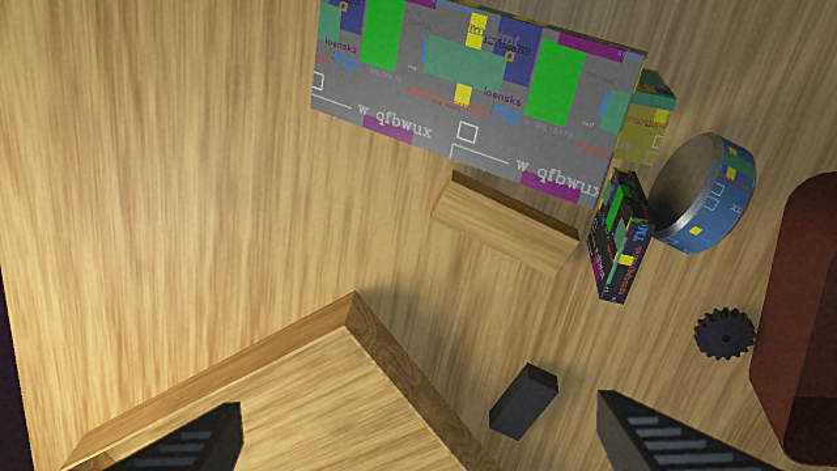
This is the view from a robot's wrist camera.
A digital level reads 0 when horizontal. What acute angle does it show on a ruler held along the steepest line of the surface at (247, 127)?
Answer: ~0 deg
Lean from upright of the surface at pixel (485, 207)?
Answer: ~90 deg
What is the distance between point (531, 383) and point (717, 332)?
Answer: ~166 mm
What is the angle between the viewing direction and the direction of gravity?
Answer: ~30 deg
